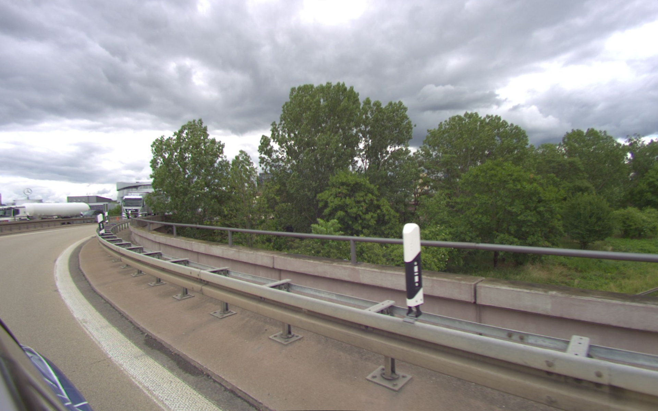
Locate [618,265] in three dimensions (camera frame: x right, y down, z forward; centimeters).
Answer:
(3463, 698, 4018)

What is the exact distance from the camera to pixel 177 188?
1463 inches

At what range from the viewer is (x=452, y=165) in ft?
180

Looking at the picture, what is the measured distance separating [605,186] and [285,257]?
2905 inches

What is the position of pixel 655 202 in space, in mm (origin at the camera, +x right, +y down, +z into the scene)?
(65563, -308, 67650)

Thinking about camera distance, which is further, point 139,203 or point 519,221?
point 139,203

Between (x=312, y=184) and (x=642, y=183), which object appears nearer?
(x=312, y=184)

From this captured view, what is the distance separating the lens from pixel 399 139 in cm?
4619

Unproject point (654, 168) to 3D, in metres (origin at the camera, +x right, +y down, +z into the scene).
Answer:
(68.73, -7.27, 71.03)

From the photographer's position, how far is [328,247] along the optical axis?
92.4 ft

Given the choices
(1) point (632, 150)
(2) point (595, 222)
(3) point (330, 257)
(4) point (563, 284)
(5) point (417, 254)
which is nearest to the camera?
(3) point (330, 257)

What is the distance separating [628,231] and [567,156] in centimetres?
2006

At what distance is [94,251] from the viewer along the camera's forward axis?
1154cm

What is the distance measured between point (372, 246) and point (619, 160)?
66.8m

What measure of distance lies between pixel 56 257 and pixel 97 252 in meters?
1.11

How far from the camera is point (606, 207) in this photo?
45.2 metres

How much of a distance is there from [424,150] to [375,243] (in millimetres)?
33375

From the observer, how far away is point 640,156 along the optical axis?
7564 cm

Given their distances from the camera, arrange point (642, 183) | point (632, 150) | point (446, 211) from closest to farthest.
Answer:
point (446, 211) → point (642, 183) → point (632, 150)

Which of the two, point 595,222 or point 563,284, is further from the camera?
point 595,222

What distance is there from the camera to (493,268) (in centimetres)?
3945

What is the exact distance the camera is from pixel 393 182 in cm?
4617

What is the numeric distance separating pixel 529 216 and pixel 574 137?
5373 centimetres
